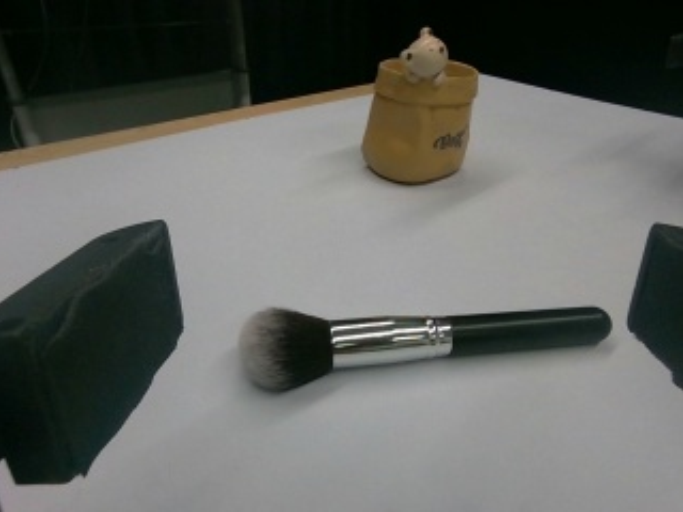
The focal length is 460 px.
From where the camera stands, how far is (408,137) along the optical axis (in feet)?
1.09

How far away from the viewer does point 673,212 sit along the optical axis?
326 mm

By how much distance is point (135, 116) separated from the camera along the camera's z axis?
5.759 ft

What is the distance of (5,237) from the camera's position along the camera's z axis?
281 millimetres

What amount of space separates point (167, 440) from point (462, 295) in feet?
0.49

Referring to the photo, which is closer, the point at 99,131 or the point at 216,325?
the point at 216,325

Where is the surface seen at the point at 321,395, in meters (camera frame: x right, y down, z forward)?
(-0.008, 0.055, 0.183)

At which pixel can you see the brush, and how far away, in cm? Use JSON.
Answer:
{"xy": [419, 336], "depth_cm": 19.1}

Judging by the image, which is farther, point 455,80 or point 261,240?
point 455,80

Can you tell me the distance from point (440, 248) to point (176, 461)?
0.591 feet

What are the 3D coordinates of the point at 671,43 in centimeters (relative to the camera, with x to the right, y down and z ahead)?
(26.5, -17.1, 35.2)

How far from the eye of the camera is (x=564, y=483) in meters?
0.15

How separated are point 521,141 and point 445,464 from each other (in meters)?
0.37

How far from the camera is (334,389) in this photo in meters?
0.19

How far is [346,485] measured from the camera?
0.497 ft

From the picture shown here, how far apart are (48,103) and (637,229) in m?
1.75

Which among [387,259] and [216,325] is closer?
[216,325]

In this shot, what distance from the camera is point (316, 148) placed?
41.6 centimetres
